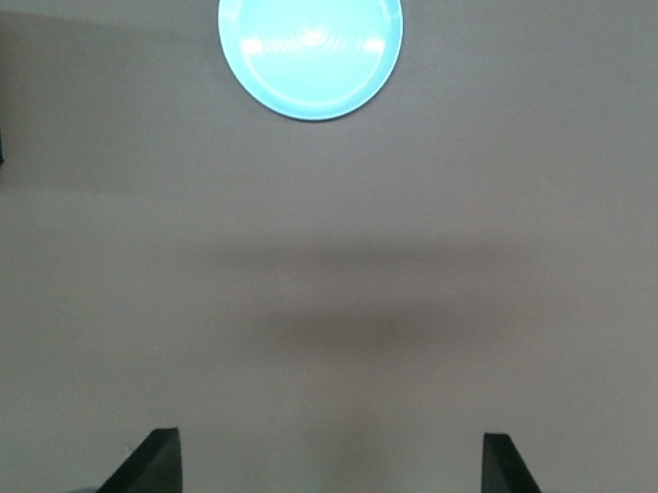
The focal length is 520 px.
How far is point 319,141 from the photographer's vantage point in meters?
0.564

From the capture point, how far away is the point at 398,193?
57.3 cm

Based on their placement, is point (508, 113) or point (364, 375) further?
point (364, 375)

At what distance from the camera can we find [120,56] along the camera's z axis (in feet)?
1.805

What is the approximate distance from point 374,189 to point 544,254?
0.704 feet

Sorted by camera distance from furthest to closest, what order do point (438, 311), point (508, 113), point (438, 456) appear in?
point (438, 456) → point (438, 311) → point (508, 113)

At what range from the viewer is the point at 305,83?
548 mm

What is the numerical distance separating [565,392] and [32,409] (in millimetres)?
653

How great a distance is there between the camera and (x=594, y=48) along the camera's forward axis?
536 millimetres

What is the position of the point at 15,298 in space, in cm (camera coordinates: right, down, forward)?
(-35.4, 5.9, 60.8)

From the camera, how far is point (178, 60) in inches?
21.66

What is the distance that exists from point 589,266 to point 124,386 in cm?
57.3

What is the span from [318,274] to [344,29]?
265 mm

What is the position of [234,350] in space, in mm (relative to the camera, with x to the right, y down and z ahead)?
(-110, 123, 616)

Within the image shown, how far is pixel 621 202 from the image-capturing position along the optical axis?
57.0 cm

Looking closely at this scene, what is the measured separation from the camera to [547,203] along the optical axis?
57.2 cm

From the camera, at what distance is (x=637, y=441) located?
0.634m

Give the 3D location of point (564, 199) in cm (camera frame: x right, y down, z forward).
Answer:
(27.0, -5.3, 57.1)

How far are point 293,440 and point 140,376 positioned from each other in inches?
7.87

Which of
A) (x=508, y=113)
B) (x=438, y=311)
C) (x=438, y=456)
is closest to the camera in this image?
(x=508, y=113)

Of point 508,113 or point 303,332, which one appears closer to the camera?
point 508,113

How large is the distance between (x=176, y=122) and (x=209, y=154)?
47 mm
